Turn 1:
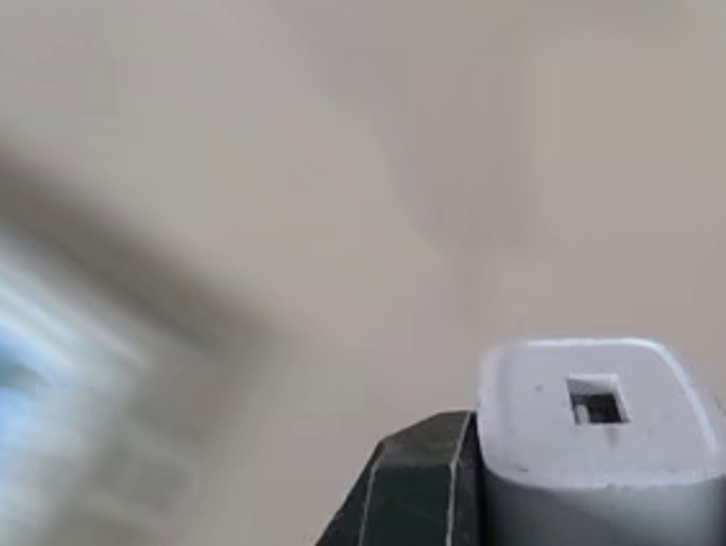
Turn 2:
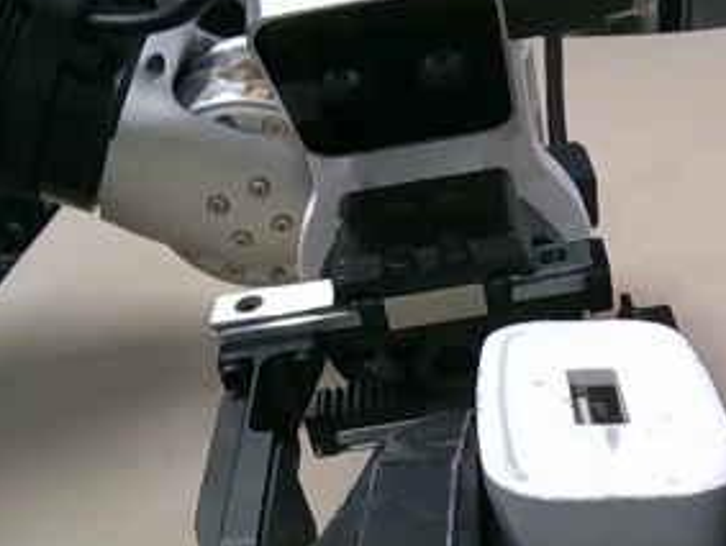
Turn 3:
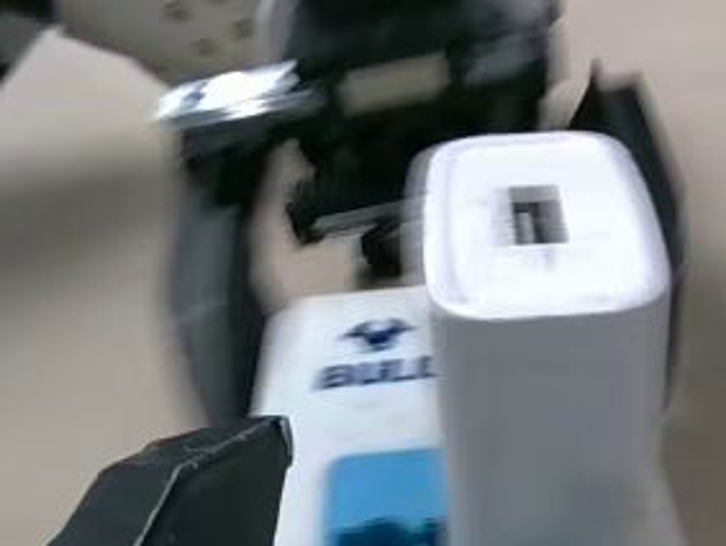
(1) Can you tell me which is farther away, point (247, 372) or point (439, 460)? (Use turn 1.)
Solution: Point (247, 372).
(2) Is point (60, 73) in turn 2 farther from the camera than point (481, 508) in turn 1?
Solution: Yes.
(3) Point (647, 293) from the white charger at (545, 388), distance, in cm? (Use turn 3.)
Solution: 1.3 cm.
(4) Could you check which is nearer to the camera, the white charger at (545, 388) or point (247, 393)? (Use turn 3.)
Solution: The white charger at (545, 388).
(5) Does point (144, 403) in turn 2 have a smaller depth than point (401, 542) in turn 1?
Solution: No.
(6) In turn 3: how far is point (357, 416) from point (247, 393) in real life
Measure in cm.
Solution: 3.3 cm.
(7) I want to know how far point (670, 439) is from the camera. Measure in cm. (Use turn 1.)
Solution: 8.4 cm.
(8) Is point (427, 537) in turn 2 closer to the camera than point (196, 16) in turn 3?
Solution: Yes.
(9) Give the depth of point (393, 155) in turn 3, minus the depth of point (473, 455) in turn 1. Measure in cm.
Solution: 11.5 cm.
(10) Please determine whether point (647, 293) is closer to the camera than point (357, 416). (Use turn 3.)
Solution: Yes.
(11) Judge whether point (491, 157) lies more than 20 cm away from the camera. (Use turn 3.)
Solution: No.
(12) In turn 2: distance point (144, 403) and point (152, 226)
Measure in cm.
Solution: 5.7 cm.
